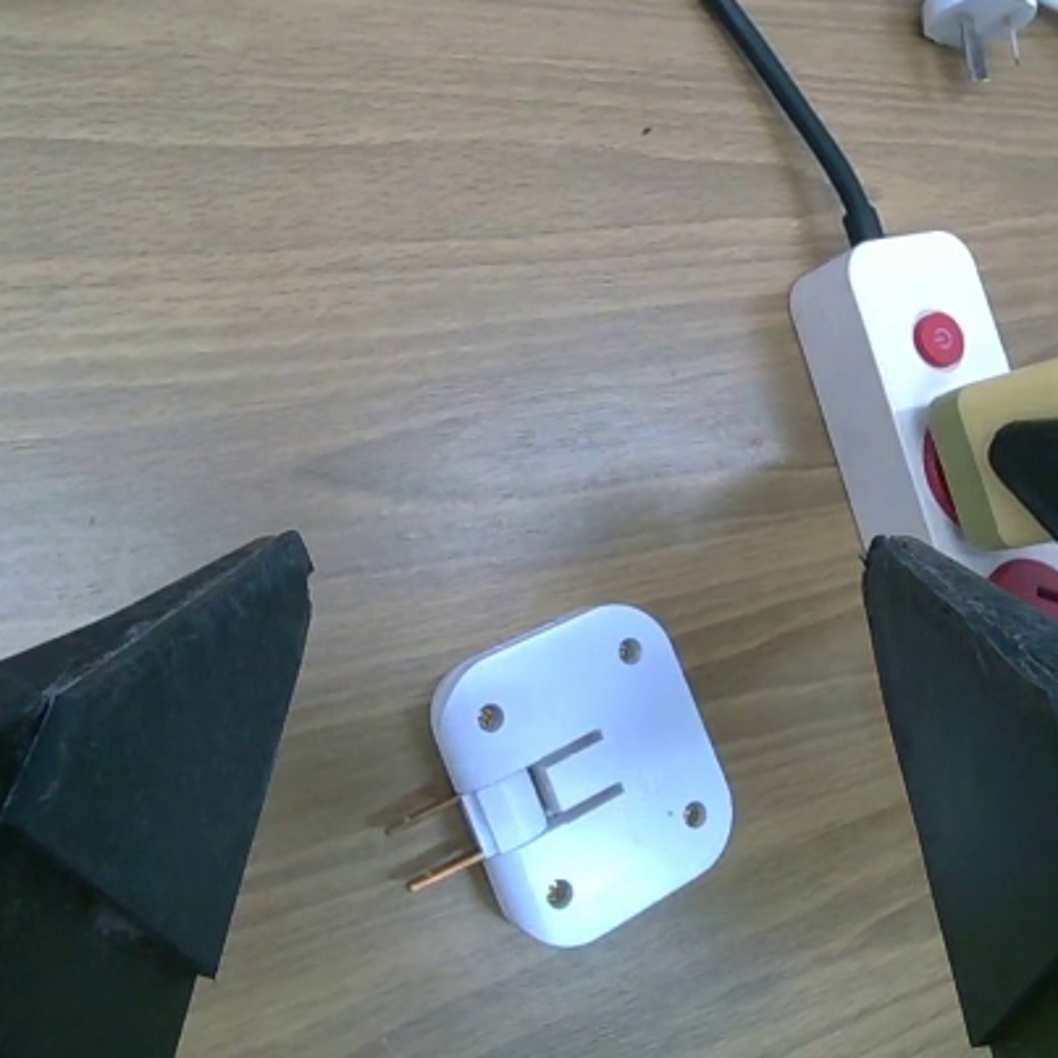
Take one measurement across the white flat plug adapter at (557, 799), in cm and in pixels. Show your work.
Physical size ≈ 6.5 cm
Endpoints: (496, 650), (610, 930)
Apparent size = √((610 − 496)² + (930 − 650)²) = 302 px
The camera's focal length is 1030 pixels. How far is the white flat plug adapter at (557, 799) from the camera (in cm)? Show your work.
Distance = focal length × physical size ÷ apparent size = 1030 × 6.5 ÷ 302 = 22.2 cm
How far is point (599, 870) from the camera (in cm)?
22.1
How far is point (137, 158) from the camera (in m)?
0.230
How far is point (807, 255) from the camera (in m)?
0.303
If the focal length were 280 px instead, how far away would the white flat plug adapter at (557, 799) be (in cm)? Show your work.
Distance = focal length × physical size ÷ apparent size = 280 × 6.5 ÷ 302 = 6.0 cm
